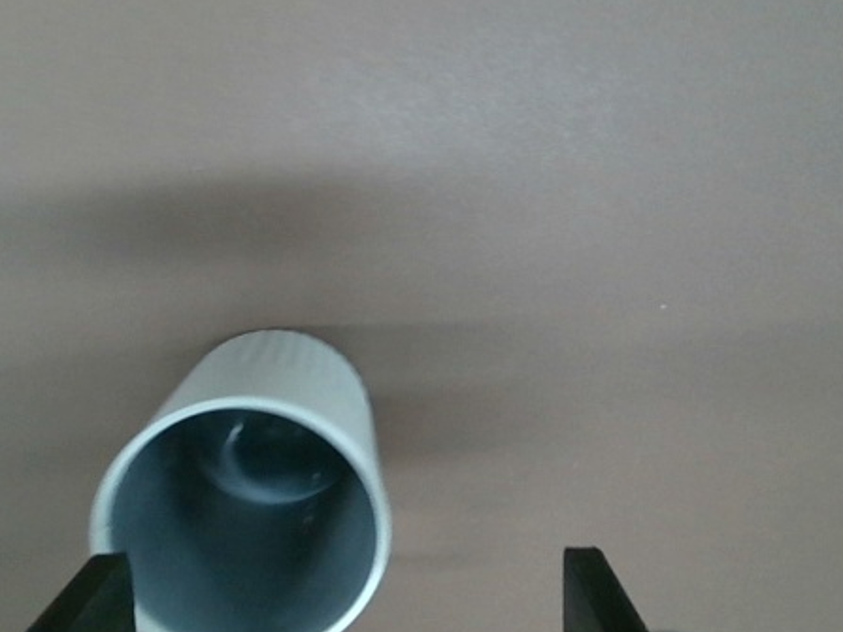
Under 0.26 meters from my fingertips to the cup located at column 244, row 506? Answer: yes
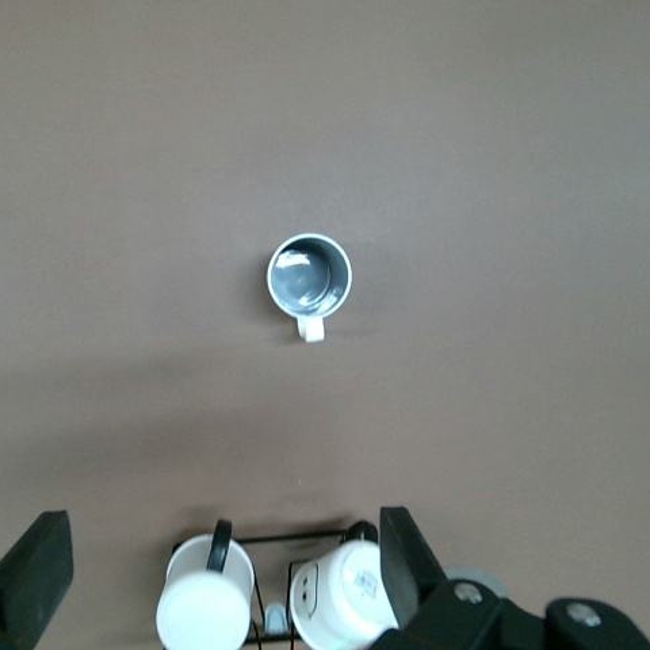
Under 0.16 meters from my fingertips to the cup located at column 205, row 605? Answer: no
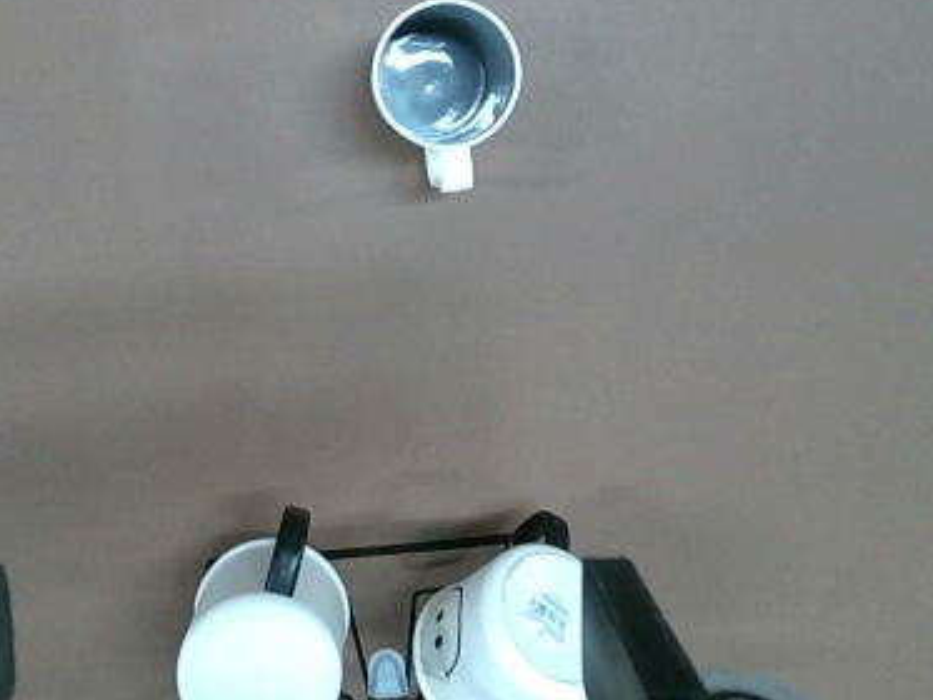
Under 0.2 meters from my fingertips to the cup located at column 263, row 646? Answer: no
